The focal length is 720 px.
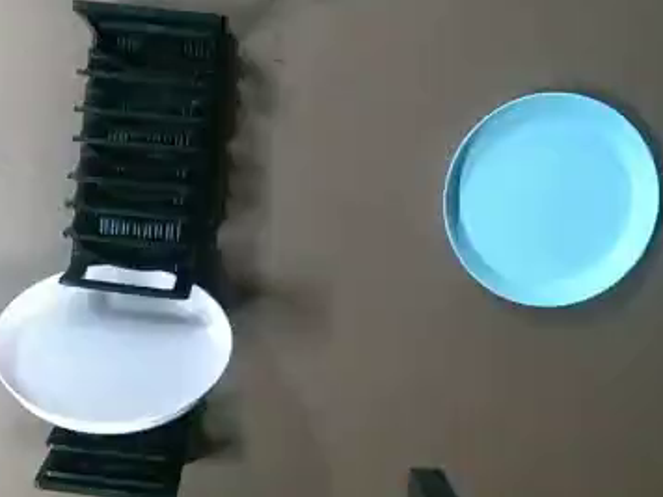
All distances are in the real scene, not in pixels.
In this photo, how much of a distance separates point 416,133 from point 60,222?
0.325m

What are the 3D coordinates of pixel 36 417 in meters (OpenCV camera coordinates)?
(-0.273, 0.158, 0.643)

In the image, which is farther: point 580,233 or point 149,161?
point 580,233

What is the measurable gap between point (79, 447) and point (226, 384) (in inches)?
5.56

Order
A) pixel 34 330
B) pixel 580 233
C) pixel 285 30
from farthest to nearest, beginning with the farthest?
pixel 580 233 → pixel 285 30 → pixel 34 330

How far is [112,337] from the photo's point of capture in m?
0.575

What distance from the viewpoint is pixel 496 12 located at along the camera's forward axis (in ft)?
2.078

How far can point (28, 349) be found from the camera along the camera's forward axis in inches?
21.31

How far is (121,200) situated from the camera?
1.924 ft

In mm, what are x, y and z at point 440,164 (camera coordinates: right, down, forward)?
(93, -74, 647)

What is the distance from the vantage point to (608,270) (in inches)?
26.10

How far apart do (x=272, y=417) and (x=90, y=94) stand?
331 mm

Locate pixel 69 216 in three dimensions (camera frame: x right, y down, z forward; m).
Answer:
(-0.234, -0.028, 0.620)

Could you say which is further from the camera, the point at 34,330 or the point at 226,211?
the point at 226,211

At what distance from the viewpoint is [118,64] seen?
0.581m

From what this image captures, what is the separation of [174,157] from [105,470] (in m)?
0.267

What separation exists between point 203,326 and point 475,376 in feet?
0.835

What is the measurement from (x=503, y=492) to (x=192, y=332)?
0.330 metres

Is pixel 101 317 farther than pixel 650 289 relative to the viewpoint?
No

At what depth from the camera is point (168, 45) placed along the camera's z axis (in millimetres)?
585

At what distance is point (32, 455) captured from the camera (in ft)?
2.125

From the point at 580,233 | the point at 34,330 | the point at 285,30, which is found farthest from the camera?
the point at 580,233

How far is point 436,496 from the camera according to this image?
0.128 meters
